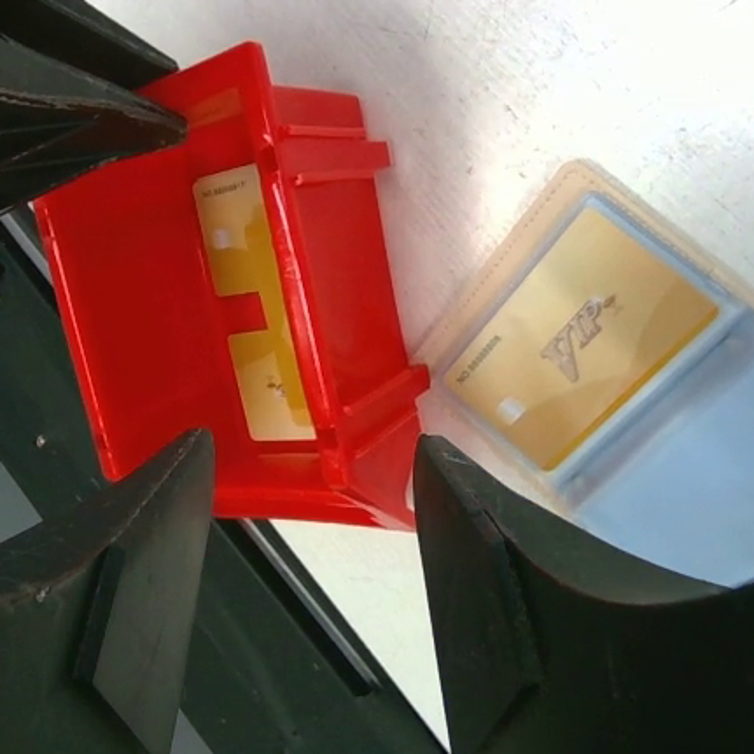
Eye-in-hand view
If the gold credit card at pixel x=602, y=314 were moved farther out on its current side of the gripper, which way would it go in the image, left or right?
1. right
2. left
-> 1
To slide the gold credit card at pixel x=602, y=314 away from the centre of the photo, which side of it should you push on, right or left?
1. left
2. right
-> 1
